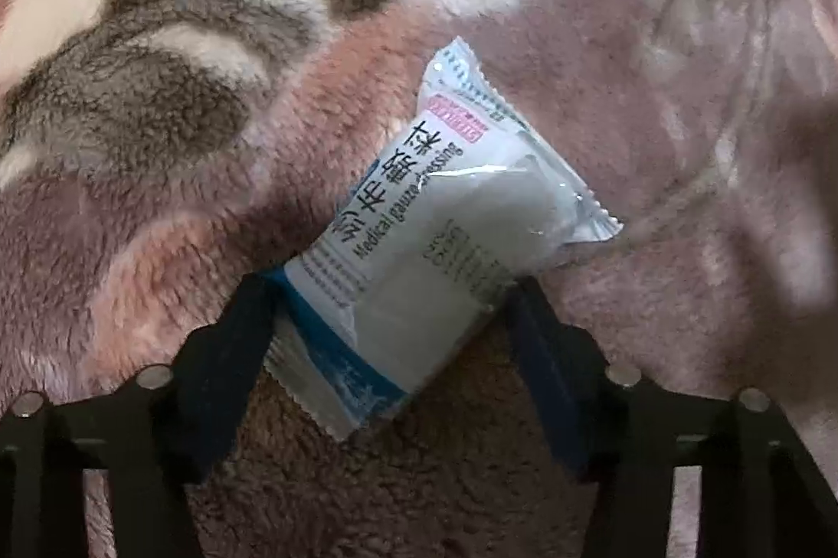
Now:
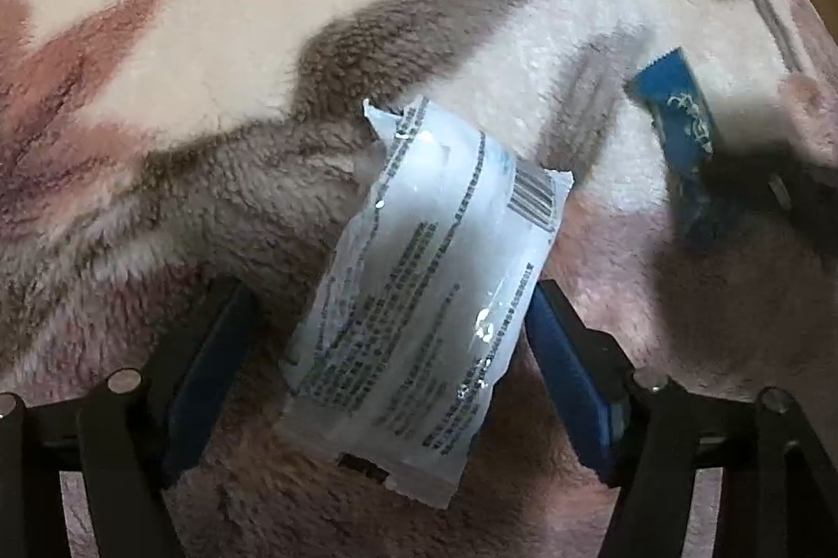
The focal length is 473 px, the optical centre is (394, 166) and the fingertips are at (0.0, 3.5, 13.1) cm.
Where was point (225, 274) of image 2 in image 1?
[57, 162]
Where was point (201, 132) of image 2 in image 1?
[41, 58]
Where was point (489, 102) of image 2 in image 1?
out of view
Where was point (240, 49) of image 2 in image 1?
out of view
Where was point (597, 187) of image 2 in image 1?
out of view
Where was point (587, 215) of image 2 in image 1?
[411, 25]
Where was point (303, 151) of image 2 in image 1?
[109, 43]
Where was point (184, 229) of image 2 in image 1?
[30, 138]
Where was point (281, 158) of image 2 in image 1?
[92, 54]
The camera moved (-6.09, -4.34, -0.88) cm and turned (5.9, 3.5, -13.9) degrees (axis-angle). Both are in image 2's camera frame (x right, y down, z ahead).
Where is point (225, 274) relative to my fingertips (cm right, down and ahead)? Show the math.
Match in image 1: (57, 162)
Lens distortion: too large to triangulate
Depth by eye ~ 11.9 cm
Right of the camera ~ -4.5 cm
Down from the camera ~ 2.9 cm
Offset = (right, down, depth) - fingertips = (-4.5, 2.9, 11.9) - (0.0, 3.5, 13.1) = (-4.5, -0.6, -1.2) cm
Between the fingers? maybe
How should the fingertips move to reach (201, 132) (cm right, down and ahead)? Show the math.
Match in image 1: (41, 58)
Lens distortion: too large to triangulate
Depth by eye ~ 13.2 cm
Right of the camera ~ -5.7 cm
Down from the camera ~ -1.0 cm
Offset = (right, down, depth) - fingertips = (-5.7, -1.0, 13.2) - (0.0, 3.5, 13.1) = (-5.7, -4.5, 0.1) cm
Between the fingers? no
